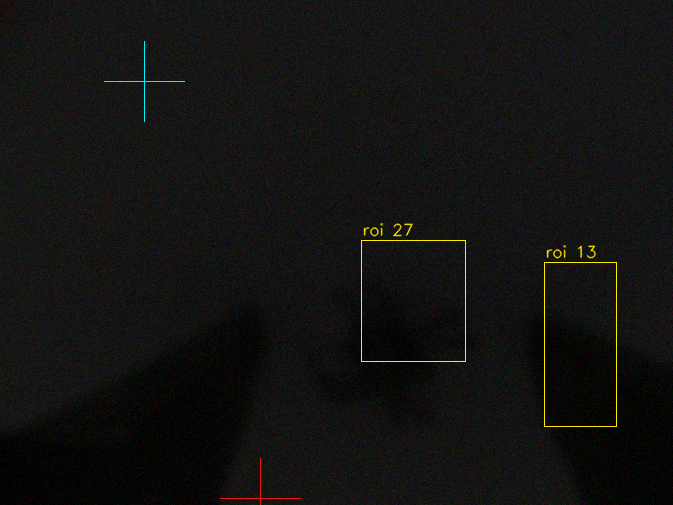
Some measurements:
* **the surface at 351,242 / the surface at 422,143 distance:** 1.0 inches
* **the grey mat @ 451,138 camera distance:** 4.1 inches
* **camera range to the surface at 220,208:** 4.3 inches
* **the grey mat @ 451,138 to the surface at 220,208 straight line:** 2.0 inches
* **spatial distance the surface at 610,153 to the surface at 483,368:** 2.1 inches
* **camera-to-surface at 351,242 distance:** 4.3 inches
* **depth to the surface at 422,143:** 4.2 inches
